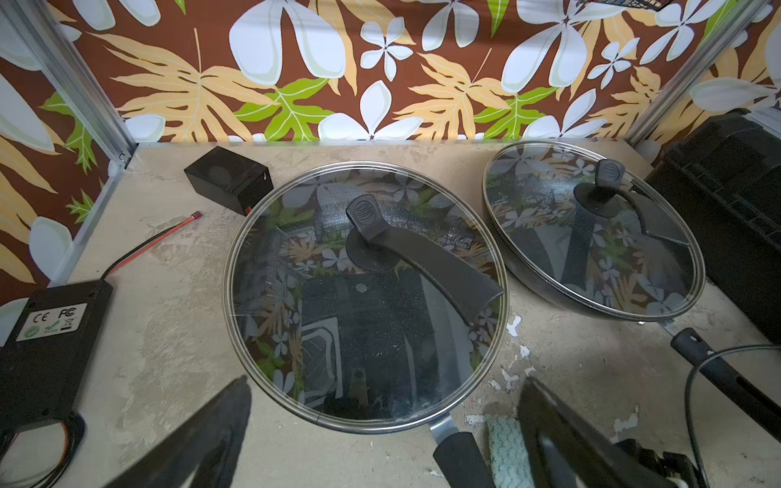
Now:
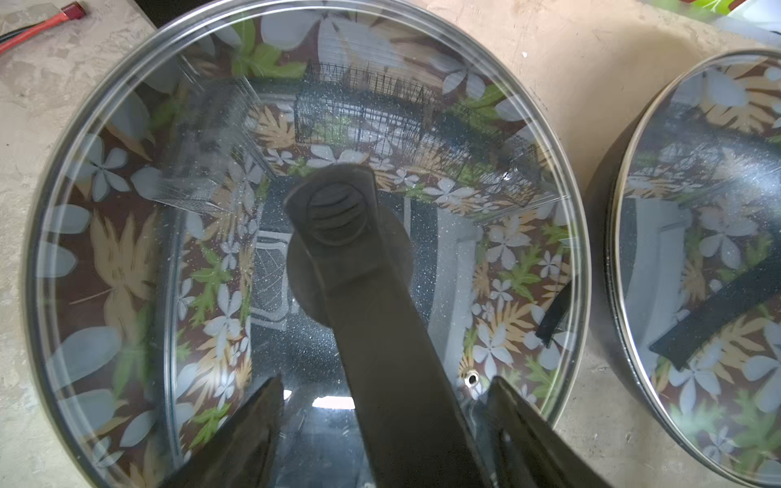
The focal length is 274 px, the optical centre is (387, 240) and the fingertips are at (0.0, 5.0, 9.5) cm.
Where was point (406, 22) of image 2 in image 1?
[370, 168]
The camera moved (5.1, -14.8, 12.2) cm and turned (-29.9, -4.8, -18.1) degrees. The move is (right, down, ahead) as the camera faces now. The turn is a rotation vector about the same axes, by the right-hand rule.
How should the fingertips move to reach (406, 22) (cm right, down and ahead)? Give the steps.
Match in image 1: (370, 168)
Lens distortion: small
Corrected for the turn = (370, 168) rotated by (29.9, 4.8, 18.1) degrees = (451, -26)
Parallax in y = -26 - 22 = -48 px
Pixels from centre = -26 - 240 = -266 px
Depth = (focal length * move down - pixels from centre * move ahead) / parallax = (274 * (-14.8) - (-266) * 12.2) / (-48) = (-4055.2 - (-3245.2)) / (-48) = -810 / (-48) = 16.9 cm
Right of the camera ~ 1.2 cm
Down from the camera ~ -12.6 cm
From the fingertips = (right, down, depth) - fingertips = (1.2, -12.6, 16.9) - (0.0, 5.0, 9.5) = (1.2, -17.6, 7.4) cm
Between the fingers? no
